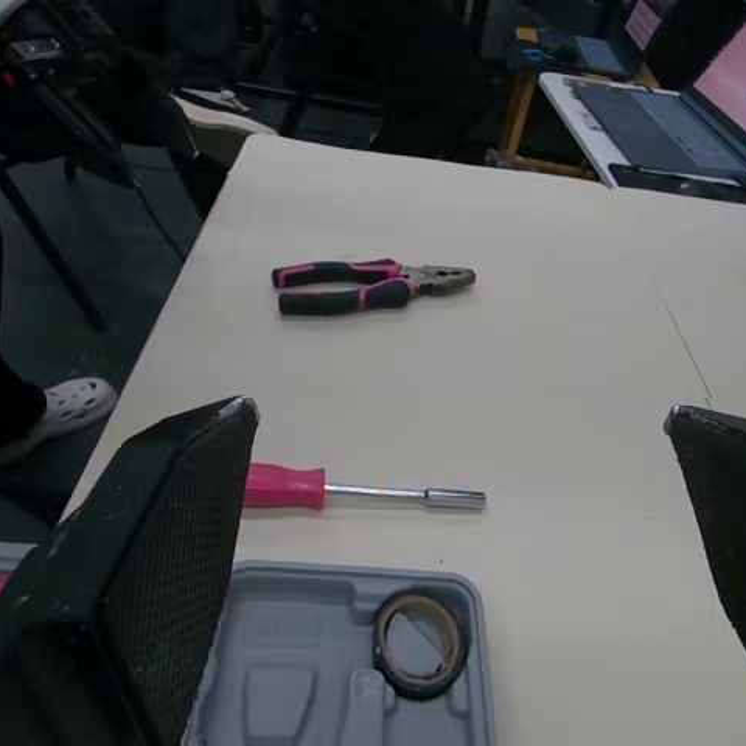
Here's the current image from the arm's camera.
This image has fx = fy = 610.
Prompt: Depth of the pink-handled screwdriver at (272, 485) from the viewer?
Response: 31.0 centimetres

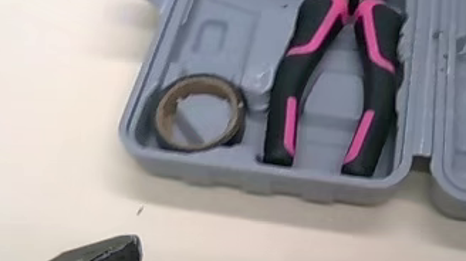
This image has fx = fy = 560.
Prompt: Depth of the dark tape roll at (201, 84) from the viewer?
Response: 24.6 centimetres

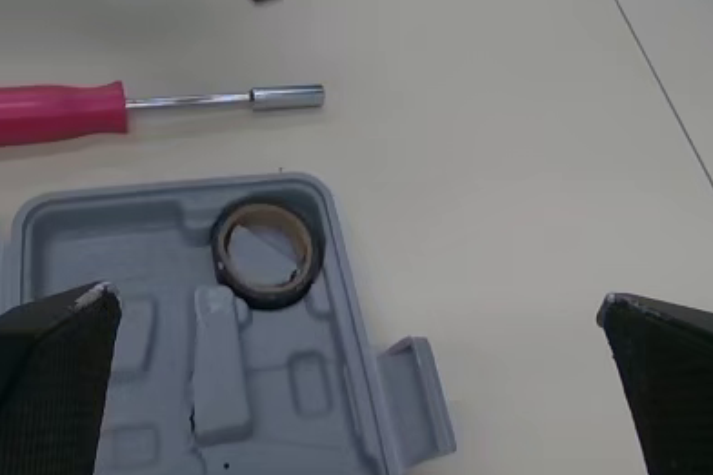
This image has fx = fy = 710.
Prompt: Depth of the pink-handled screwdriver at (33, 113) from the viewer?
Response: 28.8 centimetres

